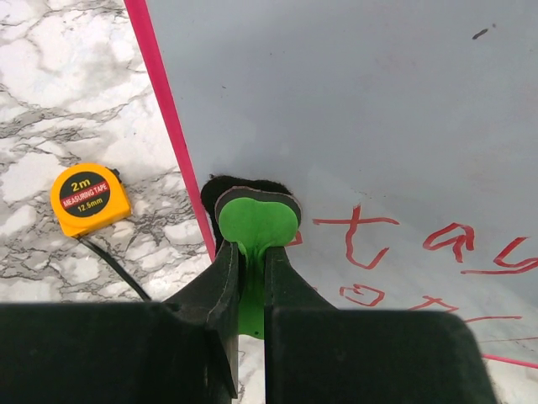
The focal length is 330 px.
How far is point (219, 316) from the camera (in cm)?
7.7
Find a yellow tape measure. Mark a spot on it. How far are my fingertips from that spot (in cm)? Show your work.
Where the fingertips would meet: pixel (257, 247), depth ~ 14.9 cm
Yellow tape measure: pixel (90, 199), depth ~ 27.3 cm
Forward = object depth - fingertip depth = 27.3 - 14.9 = 12.4 cm
Right of the fingertips ~ -14.5 cm
Down from the fingertips ~ -2.4 cm
Straight-line distance = sqrt(forward**2 + right**2 + down**2) = sqrt(12.4**2 + (-14.5)**2 + (-2.4)**2) = 19.2 cm
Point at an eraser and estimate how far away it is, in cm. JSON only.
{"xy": [256, 220], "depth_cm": 12.7}
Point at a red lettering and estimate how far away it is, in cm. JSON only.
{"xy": [349, 240], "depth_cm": 16.0}
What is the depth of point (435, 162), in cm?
11.1
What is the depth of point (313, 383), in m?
0.03
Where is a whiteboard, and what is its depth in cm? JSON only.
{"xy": [353, 109], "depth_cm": 10.1}
